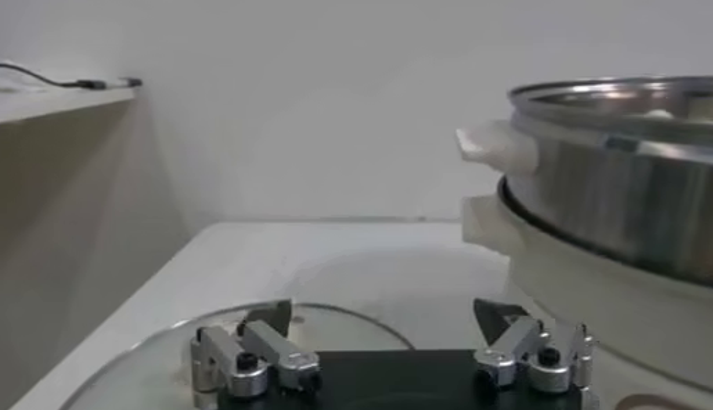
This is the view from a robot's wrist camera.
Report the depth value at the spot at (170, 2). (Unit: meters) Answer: 0.637 meters, roughly.
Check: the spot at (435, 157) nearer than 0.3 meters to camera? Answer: no
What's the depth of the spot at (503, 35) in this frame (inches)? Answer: The spot at (503, 35) sits about 23.9 inches away.
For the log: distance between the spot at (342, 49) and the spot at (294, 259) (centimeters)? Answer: About 29.6 centimeters.
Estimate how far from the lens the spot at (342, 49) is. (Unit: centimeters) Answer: Maybe 63.5 centimeters.
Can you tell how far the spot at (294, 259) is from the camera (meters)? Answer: 0.587 meters.
